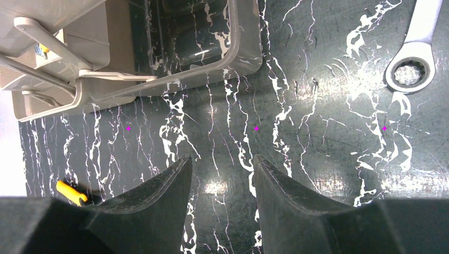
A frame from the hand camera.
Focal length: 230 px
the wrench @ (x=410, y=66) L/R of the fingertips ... Right
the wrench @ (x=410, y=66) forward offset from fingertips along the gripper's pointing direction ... 95 mm
